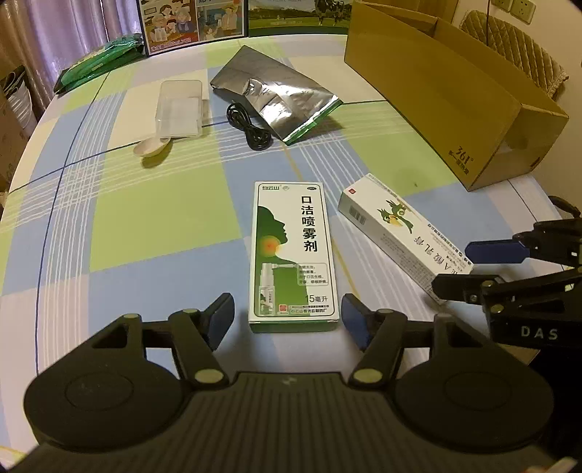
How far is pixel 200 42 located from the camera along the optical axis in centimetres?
45.8

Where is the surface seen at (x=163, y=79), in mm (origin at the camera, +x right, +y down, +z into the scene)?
(-219, -265, 376)

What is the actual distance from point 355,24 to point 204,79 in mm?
270

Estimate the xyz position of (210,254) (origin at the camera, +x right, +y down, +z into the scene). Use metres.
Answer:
(-0.065, 0.018, 0.216)

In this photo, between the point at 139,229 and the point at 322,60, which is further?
the point at 322,60

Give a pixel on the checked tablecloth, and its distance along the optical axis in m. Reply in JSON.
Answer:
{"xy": [153, 218], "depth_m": 0.232}

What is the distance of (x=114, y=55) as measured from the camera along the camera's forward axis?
1.270 ft

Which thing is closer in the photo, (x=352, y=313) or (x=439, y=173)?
(x=352, y=313)

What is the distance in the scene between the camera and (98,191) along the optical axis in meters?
0.25

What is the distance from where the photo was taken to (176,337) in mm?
79

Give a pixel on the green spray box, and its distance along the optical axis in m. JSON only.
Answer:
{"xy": [293, 255], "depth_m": 0.185}

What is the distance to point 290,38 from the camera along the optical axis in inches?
19.14

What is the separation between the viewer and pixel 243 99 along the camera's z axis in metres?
0.30

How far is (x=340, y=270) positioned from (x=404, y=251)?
5.4 cm

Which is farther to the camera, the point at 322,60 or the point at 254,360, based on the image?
the point at 322,60

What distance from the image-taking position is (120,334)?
0.256 feet

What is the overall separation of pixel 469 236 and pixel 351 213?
136 millimetres

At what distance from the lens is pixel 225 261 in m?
0.21

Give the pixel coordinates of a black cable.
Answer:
[249,127]

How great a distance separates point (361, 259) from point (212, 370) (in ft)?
0.58
